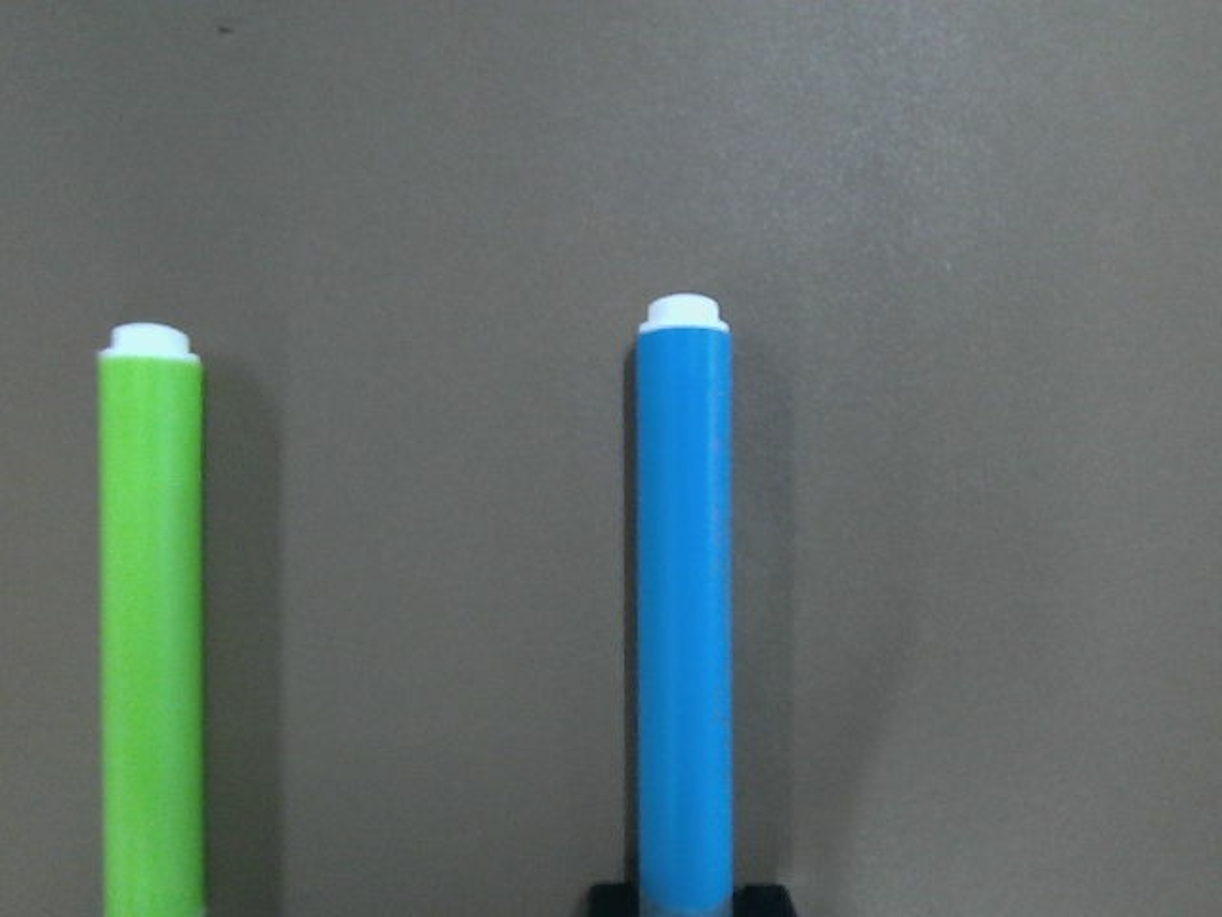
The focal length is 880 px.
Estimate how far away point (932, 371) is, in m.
0.15
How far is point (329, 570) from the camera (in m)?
0.15
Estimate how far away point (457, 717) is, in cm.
15.3
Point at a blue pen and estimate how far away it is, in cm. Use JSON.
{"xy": [684, 381], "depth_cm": 14.1}
